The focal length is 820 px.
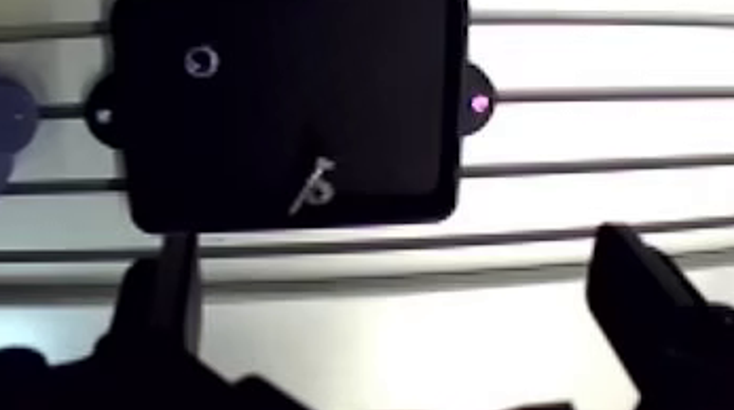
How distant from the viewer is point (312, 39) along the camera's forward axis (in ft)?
1.478

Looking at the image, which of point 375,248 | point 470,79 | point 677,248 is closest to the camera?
point 470,79

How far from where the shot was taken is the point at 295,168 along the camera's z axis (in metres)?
0.484

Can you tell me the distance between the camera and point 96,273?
51.2 cm

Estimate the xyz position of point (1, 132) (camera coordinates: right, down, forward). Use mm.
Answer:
(-211, -41, 435)

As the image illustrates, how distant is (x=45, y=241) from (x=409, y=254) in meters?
0.238

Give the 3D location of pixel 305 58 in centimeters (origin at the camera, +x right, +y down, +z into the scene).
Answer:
(-3.4, -8.3, 45.5)

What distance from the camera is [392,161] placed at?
0.493 metres

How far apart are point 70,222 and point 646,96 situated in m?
0.382

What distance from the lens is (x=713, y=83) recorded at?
510mm

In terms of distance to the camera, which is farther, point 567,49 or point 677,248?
point 677,248

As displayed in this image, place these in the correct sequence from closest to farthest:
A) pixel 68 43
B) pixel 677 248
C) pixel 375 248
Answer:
pixel 68 43, pixel 375 248, pixel 677 248

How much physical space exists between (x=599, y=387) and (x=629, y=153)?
0.194m

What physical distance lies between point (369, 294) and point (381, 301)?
0.40 inches

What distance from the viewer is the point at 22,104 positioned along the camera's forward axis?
0.443 metres

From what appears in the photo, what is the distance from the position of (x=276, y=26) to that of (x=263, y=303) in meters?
0.184

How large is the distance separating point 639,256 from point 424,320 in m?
0.403

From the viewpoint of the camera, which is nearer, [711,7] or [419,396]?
[711,7]

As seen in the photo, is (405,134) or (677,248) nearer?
(405,134)

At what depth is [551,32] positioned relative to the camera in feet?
1.572

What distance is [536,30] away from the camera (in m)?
0.477

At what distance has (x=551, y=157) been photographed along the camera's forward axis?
0.517 m

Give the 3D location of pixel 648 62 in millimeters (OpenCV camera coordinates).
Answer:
(183, -89, 497)
